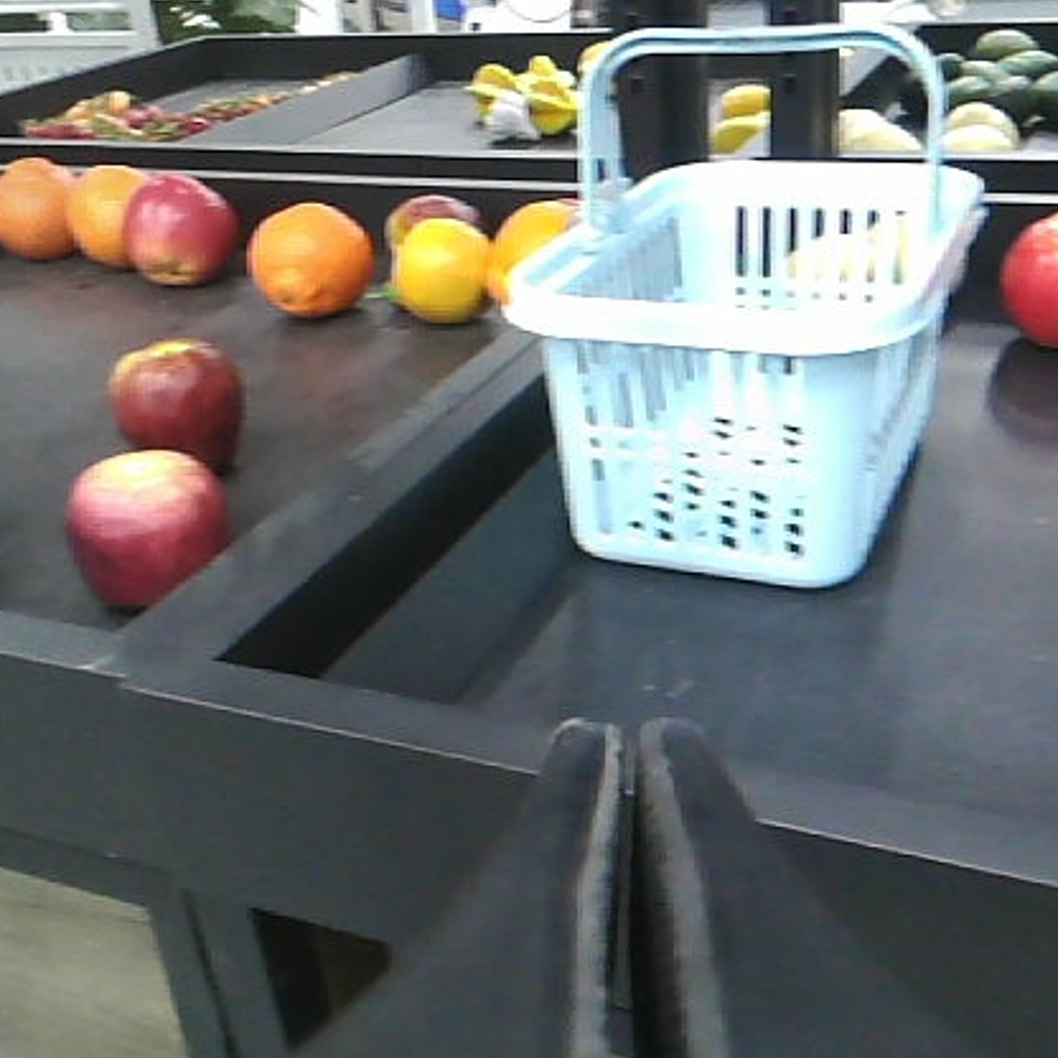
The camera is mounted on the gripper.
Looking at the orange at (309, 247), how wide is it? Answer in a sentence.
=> The orange at (309, 247) measures 9.8 cm across.
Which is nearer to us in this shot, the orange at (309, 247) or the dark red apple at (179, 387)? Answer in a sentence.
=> Weighing the orange at (309, 247) against the dark red apple at (179, 387) for camera distance, the nearer is the dark red apple.
